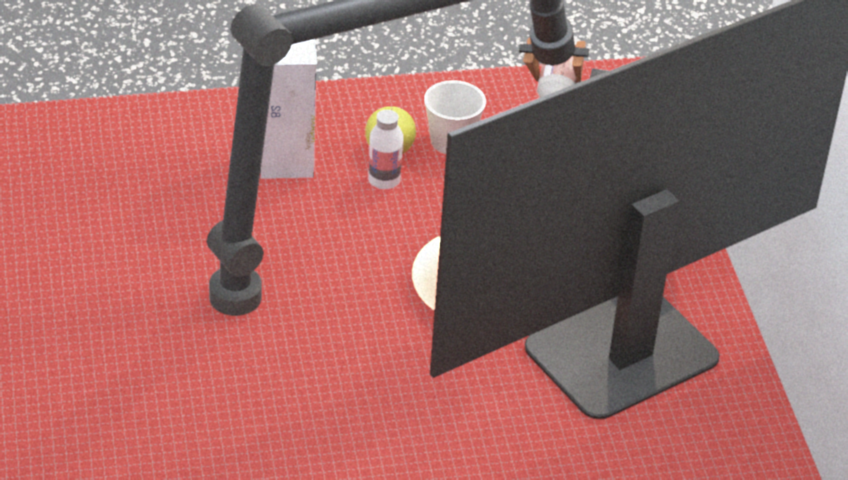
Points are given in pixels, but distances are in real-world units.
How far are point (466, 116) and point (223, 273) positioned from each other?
1.664 ft

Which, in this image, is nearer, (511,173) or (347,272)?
(511,173)

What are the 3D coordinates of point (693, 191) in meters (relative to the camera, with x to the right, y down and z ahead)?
(0.338, -0.061, 2.768)

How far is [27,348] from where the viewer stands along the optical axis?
286.1cm

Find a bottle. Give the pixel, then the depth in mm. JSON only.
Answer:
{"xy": [385, 151], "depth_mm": 3082}

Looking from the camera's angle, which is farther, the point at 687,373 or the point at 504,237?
the point at 687,373

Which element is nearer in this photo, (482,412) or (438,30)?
(482,412)

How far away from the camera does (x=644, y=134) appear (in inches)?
103.75

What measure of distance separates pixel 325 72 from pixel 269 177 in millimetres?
1555

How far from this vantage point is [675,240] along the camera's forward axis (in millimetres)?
2812

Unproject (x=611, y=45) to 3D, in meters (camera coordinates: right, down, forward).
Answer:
(0.407, -0.422, 4.784)

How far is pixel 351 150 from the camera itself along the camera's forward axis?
3188 millimetres

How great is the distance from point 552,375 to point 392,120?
45.0 cm

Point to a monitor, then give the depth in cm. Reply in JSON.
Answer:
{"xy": [632, 201], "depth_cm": 270.5}

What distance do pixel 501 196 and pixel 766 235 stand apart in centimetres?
105.8

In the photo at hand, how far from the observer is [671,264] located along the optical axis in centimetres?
284.0

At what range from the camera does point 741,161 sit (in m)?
2.79

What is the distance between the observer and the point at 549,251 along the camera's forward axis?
105.06 inches

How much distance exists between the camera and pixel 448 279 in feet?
8.48
